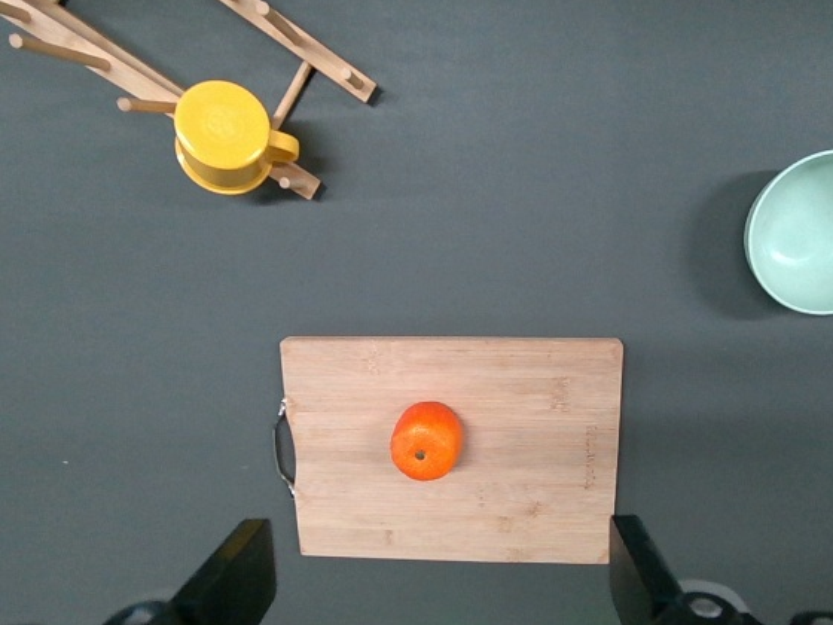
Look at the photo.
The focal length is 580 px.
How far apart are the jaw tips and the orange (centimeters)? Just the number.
36
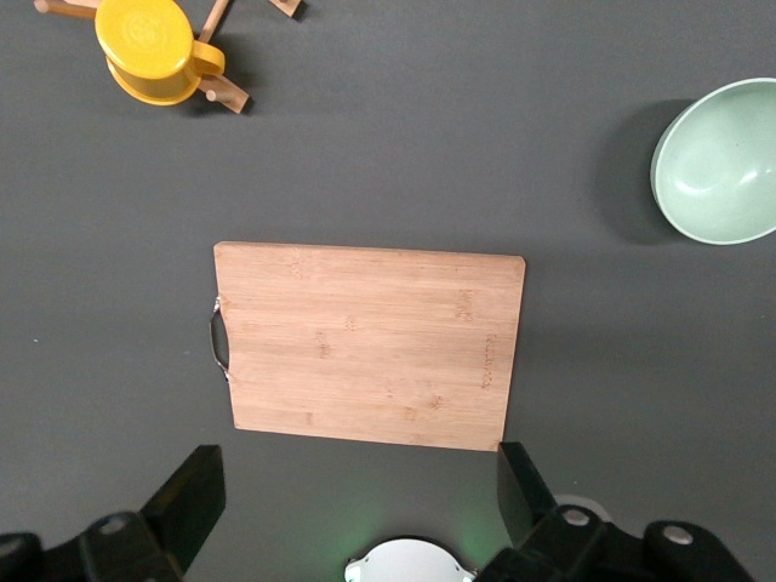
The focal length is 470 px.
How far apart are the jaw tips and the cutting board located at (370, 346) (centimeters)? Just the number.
36
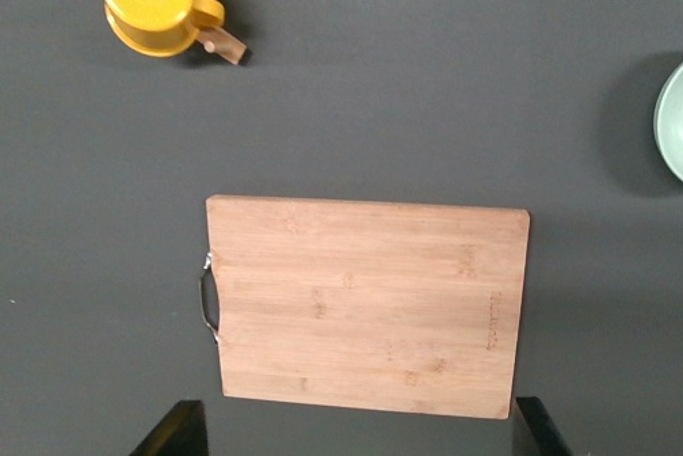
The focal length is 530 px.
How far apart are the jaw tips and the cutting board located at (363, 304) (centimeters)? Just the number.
40
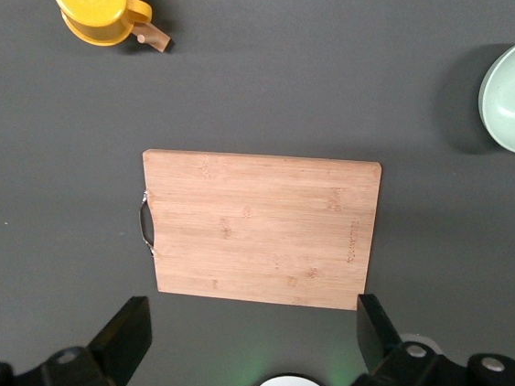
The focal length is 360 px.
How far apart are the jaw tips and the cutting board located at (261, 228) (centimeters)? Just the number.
36
